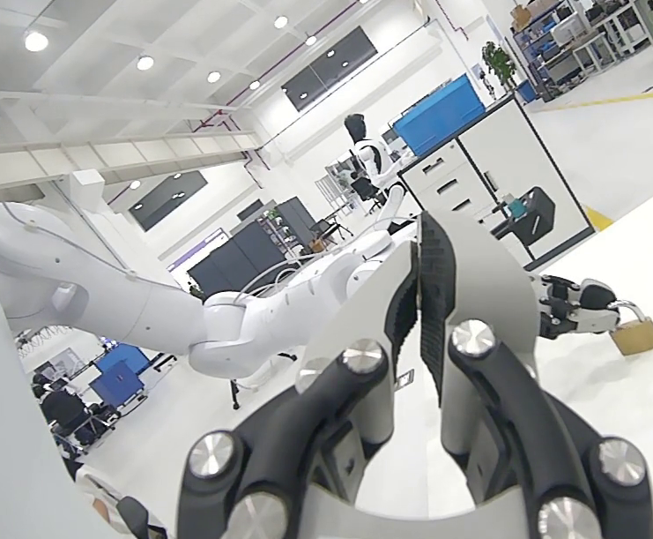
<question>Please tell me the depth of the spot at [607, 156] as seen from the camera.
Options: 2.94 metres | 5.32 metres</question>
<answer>2.94 metres</answer>
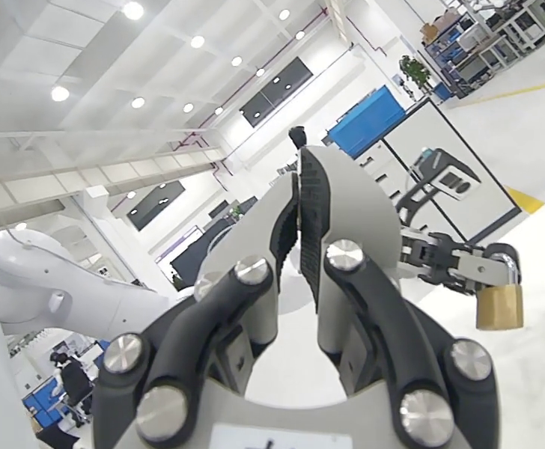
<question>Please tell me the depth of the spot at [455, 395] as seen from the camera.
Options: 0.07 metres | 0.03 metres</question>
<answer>0.07 metres</answer>
